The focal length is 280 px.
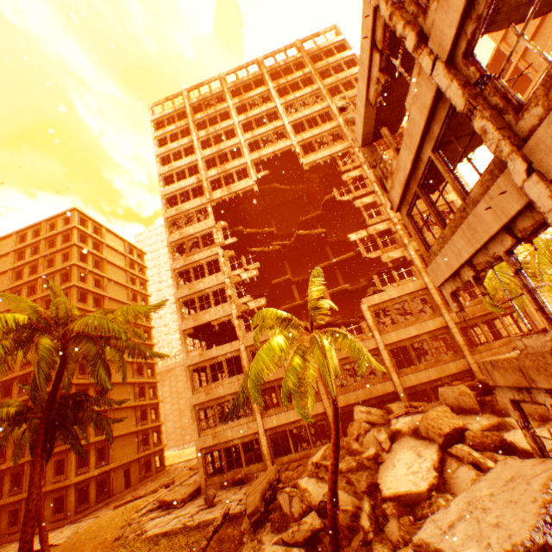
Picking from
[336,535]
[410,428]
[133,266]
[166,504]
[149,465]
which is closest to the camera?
[336,535]

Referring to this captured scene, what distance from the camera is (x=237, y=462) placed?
24359mm

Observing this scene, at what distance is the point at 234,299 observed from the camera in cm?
2370

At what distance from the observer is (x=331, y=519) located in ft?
24.6

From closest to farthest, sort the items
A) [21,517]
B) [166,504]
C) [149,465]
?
[166,504], [21,517], [149,465]

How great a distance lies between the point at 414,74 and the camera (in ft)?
20.9

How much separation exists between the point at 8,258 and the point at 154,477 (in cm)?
3649

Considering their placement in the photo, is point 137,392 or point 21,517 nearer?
point 21,517

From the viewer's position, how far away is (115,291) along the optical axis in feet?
137

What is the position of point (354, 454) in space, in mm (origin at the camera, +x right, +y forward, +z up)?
(4028, 14242, -9191)

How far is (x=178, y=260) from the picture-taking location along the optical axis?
2616 centimetres

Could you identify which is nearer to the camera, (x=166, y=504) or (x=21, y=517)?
(x=166, y=504)

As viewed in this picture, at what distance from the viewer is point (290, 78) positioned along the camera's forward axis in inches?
1236

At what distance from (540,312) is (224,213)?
2859 centimetres

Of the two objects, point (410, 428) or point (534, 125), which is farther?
point (410, 428)

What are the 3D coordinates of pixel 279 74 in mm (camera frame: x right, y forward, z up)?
(367, 33594, 24513)

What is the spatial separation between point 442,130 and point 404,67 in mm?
4088

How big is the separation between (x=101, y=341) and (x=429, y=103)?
13286 mm

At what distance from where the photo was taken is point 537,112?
3.97 m

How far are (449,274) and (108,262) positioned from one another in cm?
4630

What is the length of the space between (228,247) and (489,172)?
27804 millimetres

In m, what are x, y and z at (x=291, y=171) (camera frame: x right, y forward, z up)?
(1.74, 31.81, 12.08)

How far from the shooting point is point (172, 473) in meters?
35.2
